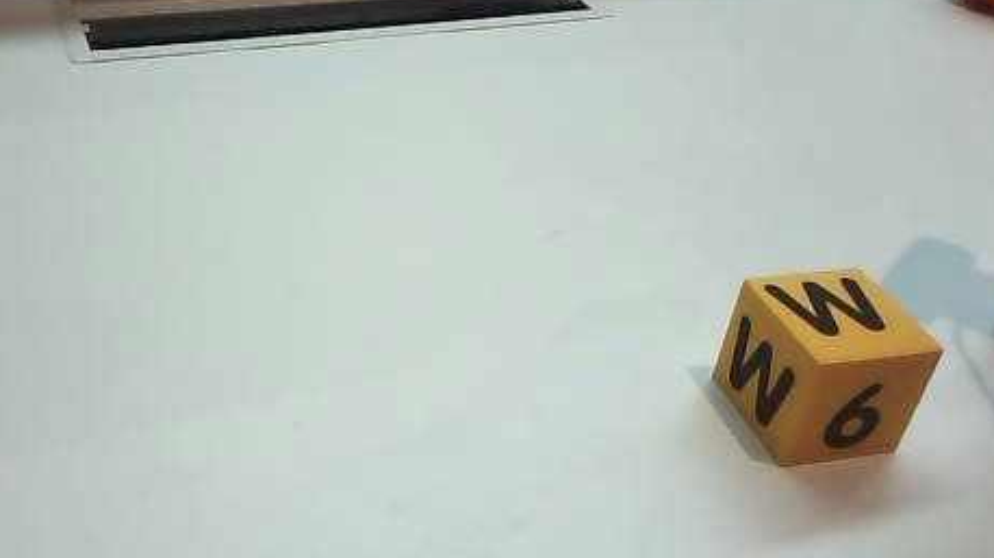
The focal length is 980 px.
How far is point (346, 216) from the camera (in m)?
0.485
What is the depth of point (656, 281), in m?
0.453
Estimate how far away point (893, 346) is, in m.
0.342
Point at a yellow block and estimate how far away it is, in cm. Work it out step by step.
Position in the image: (823, 368)
Endpoints: (820, 272), (835, 458)
Span in the image = √((835 − 820)² + (458 − 272)²) = 187 px
Physical span ≈ 6.8 cm
Distance = focal length × physical span ÷ span in the image = 980 × 6.8 ÷ 187 = 35.6 cm
